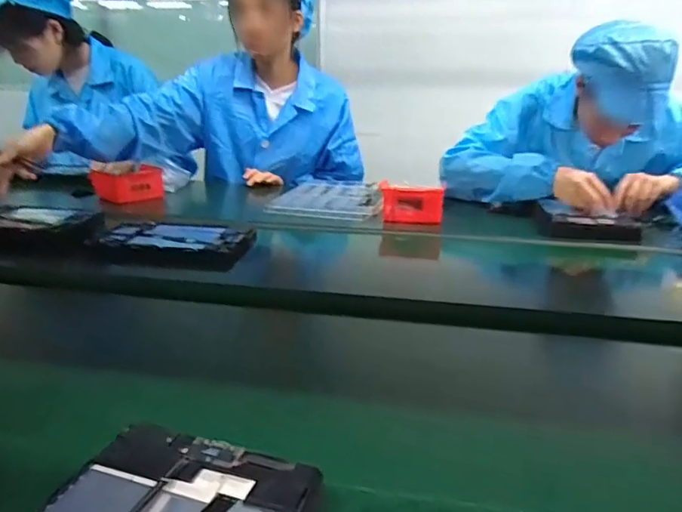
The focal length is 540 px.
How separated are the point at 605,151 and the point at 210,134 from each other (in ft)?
3.172

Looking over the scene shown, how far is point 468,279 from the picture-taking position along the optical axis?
1386 mm

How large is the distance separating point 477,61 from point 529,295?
118.5cm

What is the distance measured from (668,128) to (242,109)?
0.984 meters

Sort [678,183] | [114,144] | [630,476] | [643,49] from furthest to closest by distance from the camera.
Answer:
[114,144]
[678,183]
[643,49]
[630,476]

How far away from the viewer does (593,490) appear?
2.685ft

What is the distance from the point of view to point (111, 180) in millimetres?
1166

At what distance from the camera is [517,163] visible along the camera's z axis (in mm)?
1088

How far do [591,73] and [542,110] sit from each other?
0.606 feet

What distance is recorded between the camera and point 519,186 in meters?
1.073

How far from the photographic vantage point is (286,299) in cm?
127.4

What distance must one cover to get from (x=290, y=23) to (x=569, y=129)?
703 millimetres

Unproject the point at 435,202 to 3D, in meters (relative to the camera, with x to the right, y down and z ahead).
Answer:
(0.183, -0.103, 1.042)

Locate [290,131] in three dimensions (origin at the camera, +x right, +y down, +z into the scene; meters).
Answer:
(-0.132, -0.327, 1.420)

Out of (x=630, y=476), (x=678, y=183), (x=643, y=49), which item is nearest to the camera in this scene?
(x=630, y=476)

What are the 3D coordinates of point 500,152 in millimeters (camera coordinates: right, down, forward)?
(351, -228, 1185)

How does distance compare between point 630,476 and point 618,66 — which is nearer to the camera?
point 630,476

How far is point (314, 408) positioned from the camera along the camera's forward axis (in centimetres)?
147.3

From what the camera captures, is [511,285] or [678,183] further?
[511,285]

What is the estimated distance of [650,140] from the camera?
1.155 meters

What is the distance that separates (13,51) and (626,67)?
4.565ft

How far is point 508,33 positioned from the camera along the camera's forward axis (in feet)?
6.680
